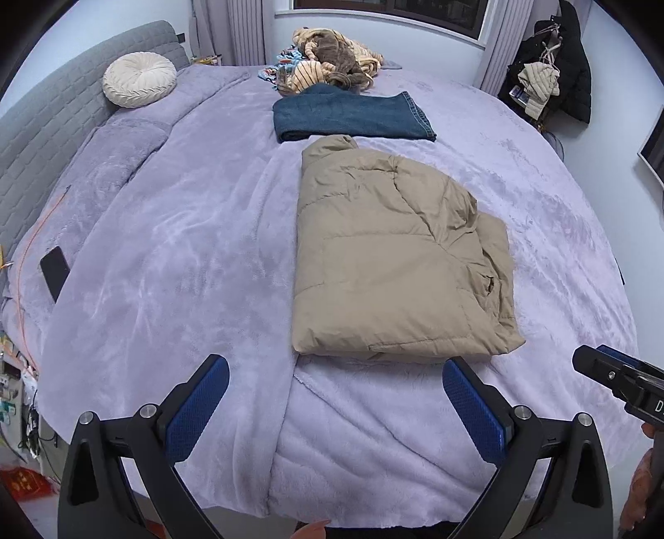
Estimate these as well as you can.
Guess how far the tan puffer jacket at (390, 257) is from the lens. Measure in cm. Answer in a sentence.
The camera is separated from the tan puffer jacket at (390, 257) by 27.8 cm.
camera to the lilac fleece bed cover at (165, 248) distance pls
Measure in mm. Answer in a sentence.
The range from the camera to the lilac fleece bed cover at (165, 248) is 360 mm.
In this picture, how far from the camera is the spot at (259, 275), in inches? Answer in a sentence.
The spot at (259, 275) is at a depth of 14.2 in.
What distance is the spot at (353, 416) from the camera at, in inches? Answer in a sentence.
From the lens, the spot at (353, 416) is about 11.1 in away.
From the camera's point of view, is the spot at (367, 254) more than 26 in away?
nope
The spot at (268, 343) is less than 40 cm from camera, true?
yep
